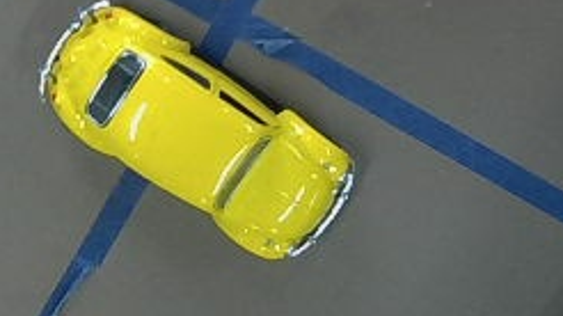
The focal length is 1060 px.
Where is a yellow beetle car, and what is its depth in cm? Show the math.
Position in the image: (124, 83)
Opposite edges: (57, 41), (330, 221)
Size in pixels = sqrt((330 - 57)**2 + (221 - 41)**2) = 327 px
Real size ~ 11.4 cm
Depth = focal length * real size / size in pixels = 1060 * 11.4 / 327 = 37.0 cm
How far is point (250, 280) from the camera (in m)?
0.393
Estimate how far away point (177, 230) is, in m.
0.389
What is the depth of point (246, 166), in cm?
35.3
